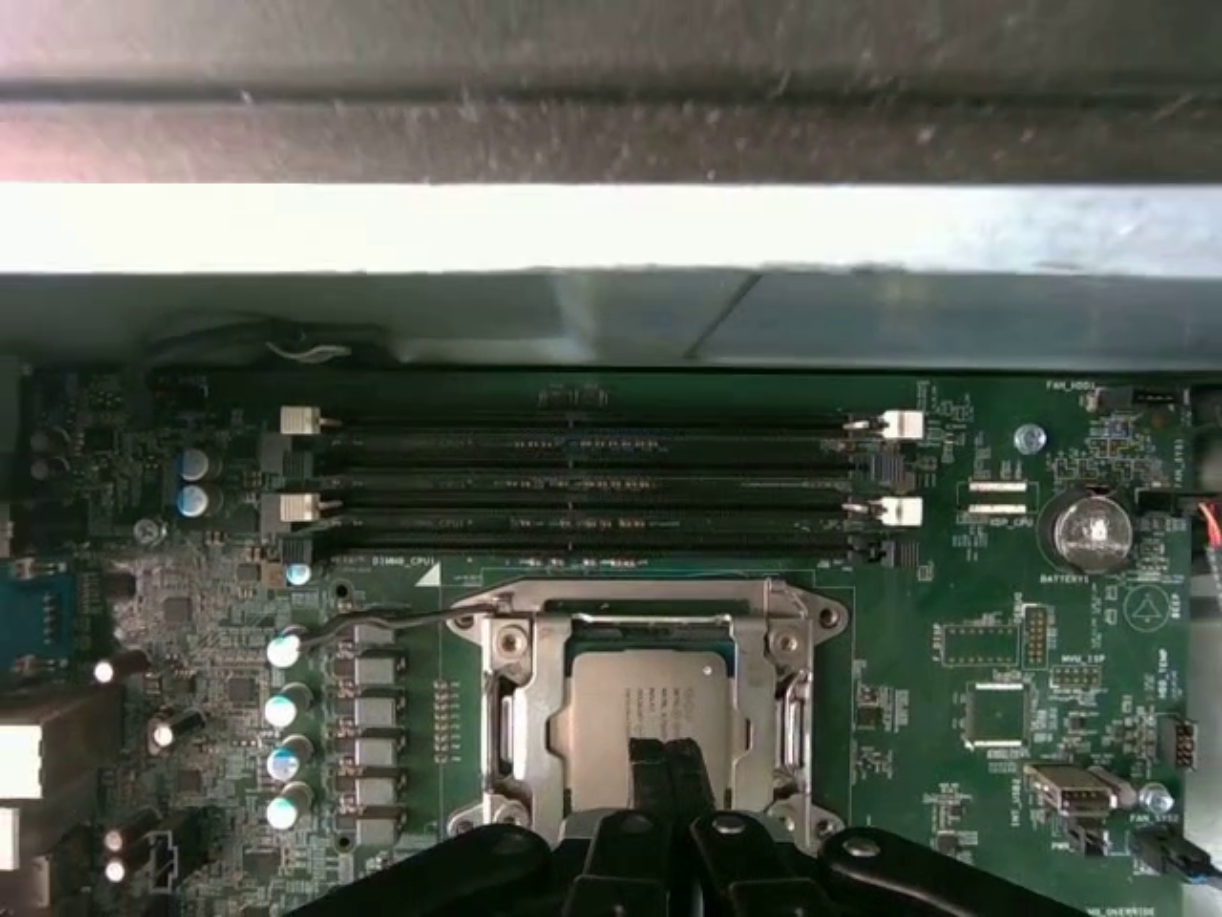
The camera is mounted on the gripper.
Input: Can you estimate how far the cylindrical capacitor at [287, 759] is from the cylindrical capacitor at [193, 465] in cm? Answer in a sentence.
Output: The cylindrical capacitor at [287, 759] lies at a distance from the cylindrical capacitor at [193, 465] of about 7.7 centimeters.
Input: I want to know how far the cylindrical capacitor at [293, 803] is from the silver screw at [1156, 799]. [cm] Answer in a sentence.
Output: The vector from the cylindrical capacitor at [293, 803] to the silver screw at [1156, 799] has a length of 22.4 centimeters.
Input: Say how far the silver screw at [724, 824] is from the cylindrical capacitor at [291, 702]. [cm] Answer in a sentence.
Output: The direct distance between the silver screw at [724, 824] and the cylindrical capacitor at [291, 702] works out to 12.4 centimeters.
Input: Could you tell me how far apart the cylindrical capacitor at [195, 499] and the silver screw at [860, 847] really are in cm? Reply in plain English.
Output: Straight-line distance, the cylindrical capacitor at [195, 499] to the silver screw at [860, 847]: 16.7 centimeters.
